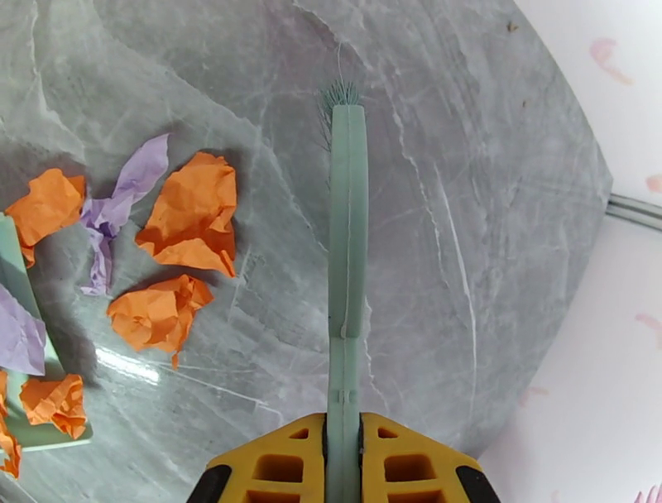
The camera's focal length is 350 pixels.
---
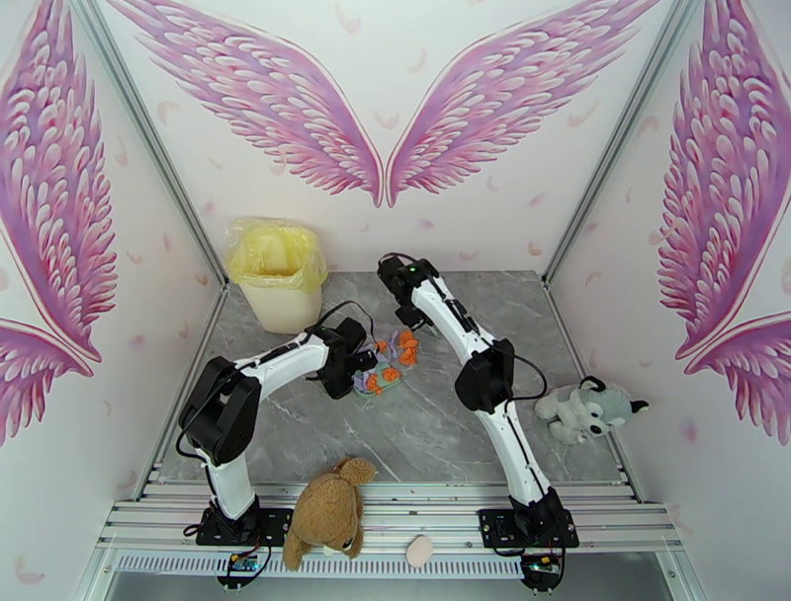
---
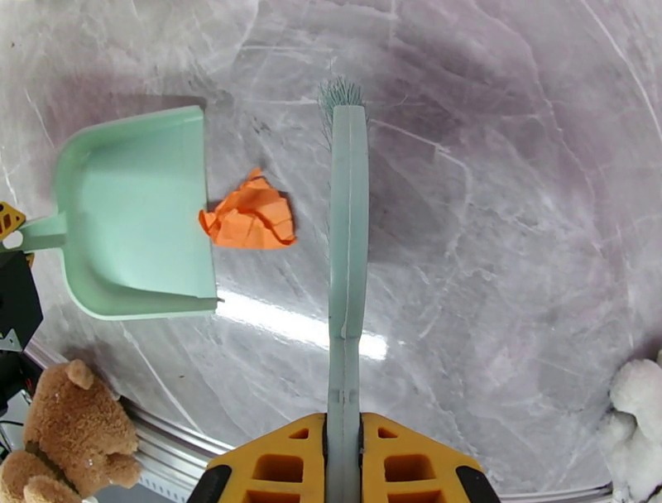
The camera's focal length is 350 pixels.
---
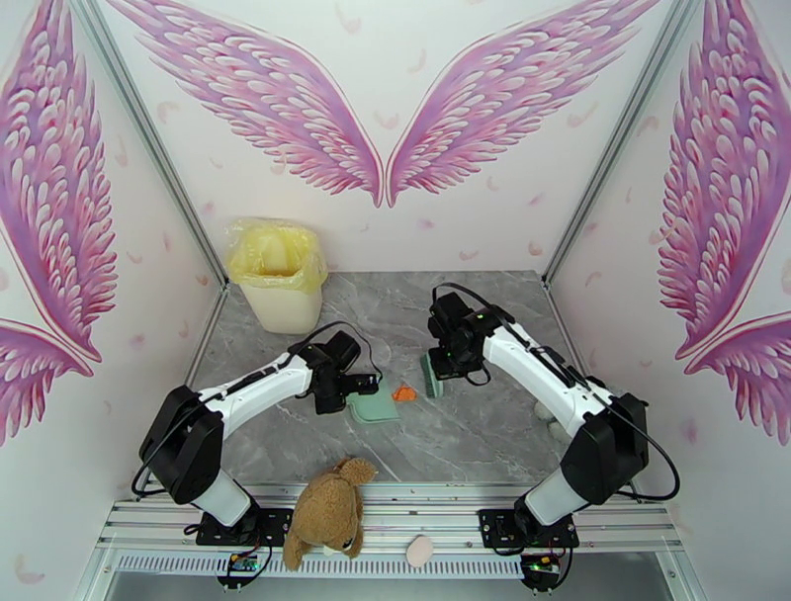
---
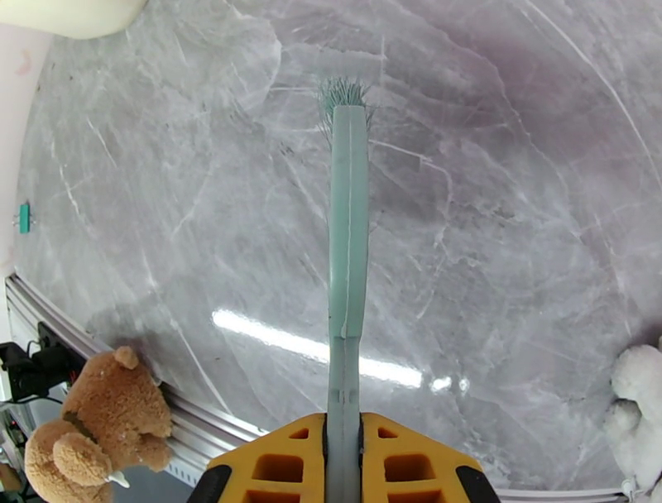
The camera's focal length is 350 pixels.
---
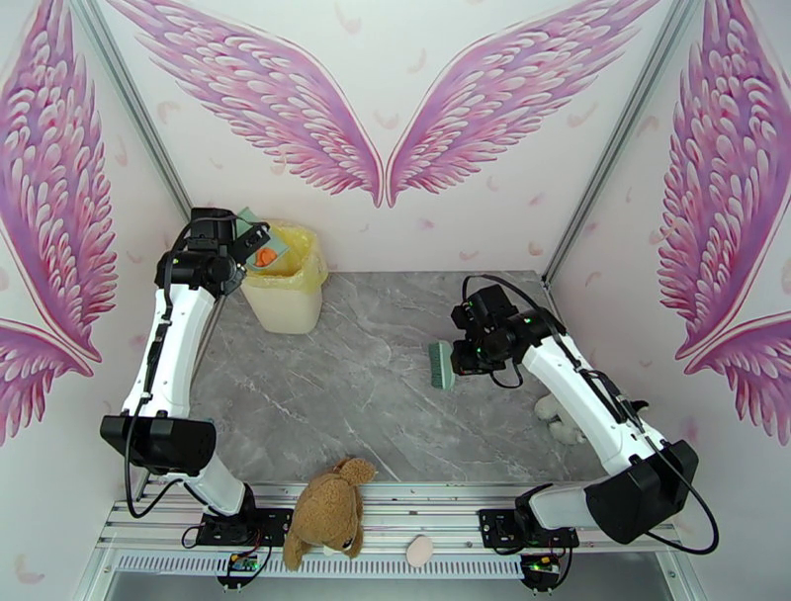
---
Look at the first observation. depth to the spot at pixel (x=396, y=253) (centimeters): 24.4
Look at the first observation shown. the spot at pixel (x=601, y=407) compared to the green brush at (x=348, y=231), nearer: green brush at (x=348, y=231)
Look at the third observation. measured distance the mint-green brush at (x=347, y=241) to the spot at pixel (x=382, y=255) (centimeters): 13.9
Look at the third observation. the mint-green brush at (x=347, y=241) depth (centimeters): 8.6
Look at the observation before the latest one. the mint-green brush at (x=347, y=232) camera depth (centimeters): 8.6
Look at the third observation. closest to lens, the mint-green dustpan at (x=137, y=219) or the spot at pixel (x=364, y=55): spot at pixel (x=364, y=55)
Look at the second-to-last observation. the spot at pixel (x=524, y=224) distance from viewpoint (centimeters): 24.8
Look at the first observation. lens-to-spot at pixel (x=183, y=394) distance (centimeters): 20.0
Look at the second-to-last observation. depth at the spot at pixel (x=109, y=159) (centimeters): 34.1
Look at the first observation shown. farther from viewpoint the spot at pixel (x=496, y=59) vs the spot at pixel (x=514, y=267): spot at pixel (x=514, y=267)
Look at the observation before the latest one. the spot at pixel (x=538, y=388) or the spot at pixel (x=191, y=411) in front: spot at pixel (x=538, y=388)
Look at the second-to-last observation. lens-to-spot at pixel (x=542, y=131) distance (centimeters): 23.5
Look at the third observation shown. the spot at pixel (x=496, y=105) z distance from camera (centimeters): 19.4
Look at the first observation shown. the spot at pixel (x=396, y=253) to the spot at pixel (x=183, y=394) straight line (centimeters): 17.7
